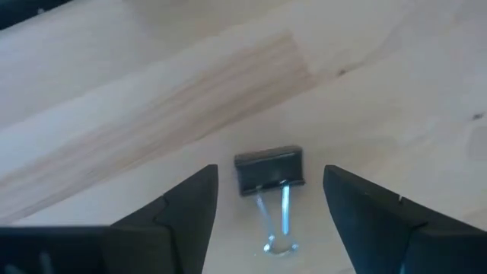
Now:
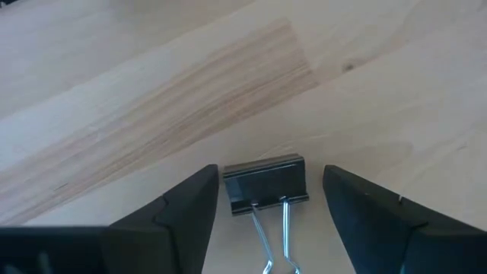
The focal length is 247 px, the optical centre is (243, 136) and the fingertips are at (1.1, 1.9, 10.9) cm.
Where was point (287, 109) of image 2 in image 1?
[286, 108]
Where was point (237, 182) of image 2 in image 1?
[245, 168]
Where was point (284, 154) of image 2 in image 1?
[285, 145]
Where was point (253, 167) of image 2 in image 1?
[258, 156]
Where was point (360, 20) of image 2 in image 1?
[353, 32]
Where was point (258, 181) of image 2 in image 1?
[262, 168]
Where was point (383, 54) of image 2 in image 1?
[372, 61]
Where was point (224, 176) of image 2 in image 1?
[233, 165]
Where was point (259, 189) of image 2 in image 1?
[263, 174]
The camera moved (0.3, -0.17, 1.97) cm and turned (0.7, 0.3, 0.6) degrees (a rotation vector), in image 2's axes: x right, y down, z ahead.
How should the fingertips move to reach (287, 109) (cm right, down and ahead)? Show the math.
Same point in image 1: (286, 108)
Lens distortion: small
Corrected for the turn = (286, 108) rotated by (-0.7, -0.3, -0.6) degrees = (284, 111)
Disparity in x = 284 - 287 = -3 px, too small to triangulate
Estimated depth ≈ 11.1 cm
Right of the camera = (x - centre x) * depth / focal length = (287 - 243) * 11.1 / 247 = 2.0 cm
Down from the camera = (y - centre y) * depth / focal length = (109 - 136) * 11.1 / 247 = -1.2 cm
From the fingertips = (right, down, depth) - fingertips = (2.0, -1.2, 11.1) - (1.1, 1.9, 10.9) = (0.9, -3.1, 0.2) cm
Would closing now pinch that exact spot? no
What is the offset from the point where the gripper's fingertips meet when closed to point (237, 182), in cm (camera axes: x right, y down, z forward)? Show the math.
Same point in image 1: (245, 168)
Lens distortion: small
Corrected for the turn = (245, 168) rotated by (-0.7, -0.3, -0.6) degrees = (244, 171)
Disparity in y = 171 - 182 = -11 px
Pixels from centre = 171 - 136 = 35 px
Depth = (focal length * move down - pixels from centre * move ahead) / disparity = (247 * (-0.17) - 35 * 1.97) / (-11) = (-41.99 - 68.95) / (-11) = -110.94 / (-11) = 10.1 cm
Right of the camera = (x - centre x) * depth / focal length = (237 - 243) * 10.1 / 247 = -0.2 cm
Down from the camera = (y - centre y) * depth / focal length = (182 - 136) * 10.1 / 247 = 1.9 cm
From the fingertips = (right, down, depth) - fingertips = (-0.2, 1.9, 10.1) - (1.1, 1.9, 10.9) = (-1.3, 0.0, -0.8) cm
Would closing now pinch that exact spot? yes
